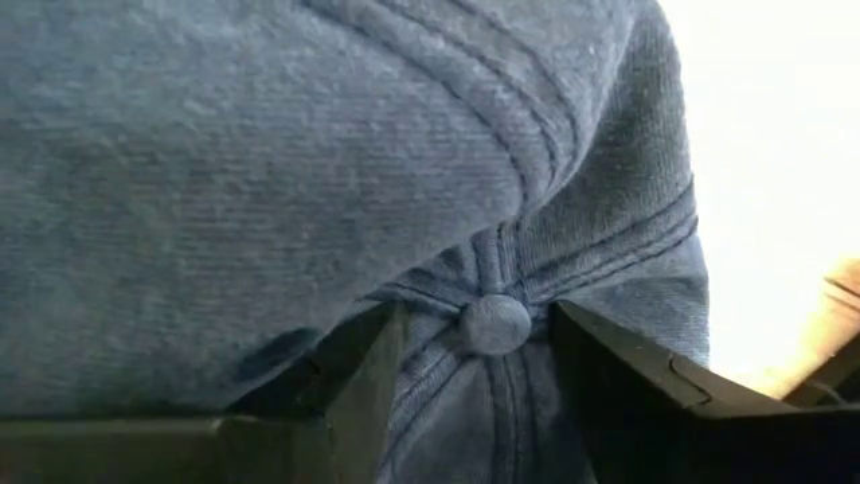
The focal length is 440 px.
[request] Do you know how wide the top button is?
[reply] It's about 17 millimeters across.
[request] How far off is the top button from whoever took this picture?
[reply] That's 100 millimeters.
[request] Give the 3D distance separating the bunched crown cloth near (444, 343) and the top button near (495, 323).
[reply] I get 13 millimeters.
